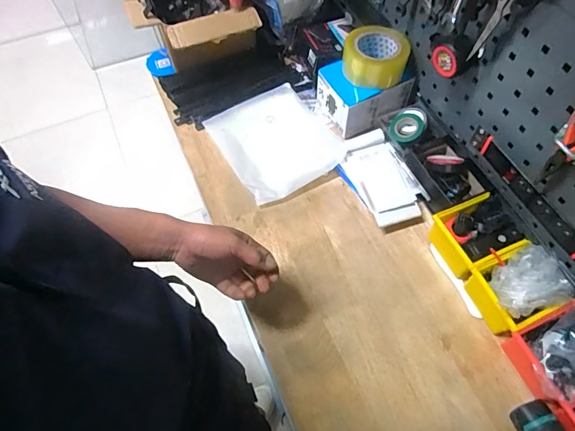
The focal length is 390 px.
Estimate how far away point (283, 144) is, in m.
0.80
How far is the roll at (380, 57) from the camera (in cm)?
77.0
